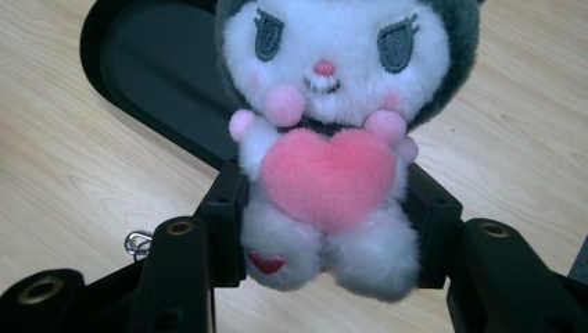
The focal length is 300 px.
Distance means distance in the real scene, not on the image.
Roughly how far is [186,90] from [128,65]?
74 mm

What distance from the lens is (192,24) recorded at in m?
0.33

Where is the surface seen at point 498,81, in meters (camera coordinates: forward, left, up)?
(0.311, -0.213, 0.088)

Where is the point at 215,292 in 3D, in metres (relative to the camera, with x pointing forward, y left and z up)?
(0.296, 0.077, -0.124)

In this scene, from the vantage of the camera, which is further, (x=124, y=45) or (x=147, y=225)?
(x=124, y=45)

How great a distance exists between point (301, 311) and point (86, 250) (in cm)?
22.8

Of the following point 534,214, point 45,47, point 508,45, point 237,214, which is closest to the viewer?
point 237,214

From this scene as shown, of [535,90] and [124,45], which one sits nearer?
[535,90]

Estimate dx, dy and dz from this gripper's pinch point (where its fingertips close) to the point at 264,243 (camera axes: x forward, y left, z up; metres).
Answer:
(-0.036, 0.016, -0.013)

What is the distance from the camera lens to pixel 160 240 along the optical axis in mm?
65

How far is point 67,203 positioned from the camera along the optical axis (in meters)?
0.32

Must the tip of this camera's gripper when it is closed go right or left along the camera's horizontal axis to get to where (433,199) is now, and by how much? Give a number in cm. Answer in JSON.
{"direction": "right", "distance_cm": 2.6}

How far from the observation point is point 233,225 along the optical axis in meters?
0.07

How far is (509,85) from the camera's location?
0.31 m

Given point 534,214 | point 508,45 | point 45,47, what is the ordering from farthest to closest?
point 45,47, point 508,45, point 534,214

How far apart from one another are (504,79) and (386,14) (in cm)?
31.3

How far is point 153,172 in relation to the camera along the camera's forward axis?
31.5cm

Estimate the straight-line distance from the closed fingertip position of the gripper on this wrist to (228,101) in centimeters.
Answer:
23.3

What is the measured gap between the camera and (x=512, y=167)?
0.980 ft

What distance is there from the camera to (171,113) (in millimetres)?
321

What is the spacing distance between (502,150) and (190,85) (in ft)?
1.08

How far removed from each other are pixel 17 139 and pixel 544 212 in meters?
0.55

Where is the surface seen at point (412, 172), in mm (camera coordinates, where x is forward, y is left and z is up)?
(88, -35, -2)

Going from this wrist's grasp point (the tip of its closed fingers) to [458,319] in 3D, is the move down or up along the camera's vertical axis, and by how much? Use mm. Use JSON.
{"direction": "down", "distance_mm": 28}

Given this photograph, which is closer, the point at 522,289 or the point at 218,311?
the point at 522,289

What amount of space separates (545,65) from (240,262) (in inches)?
15.04

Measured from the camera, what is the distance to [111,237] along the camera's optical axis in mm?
308
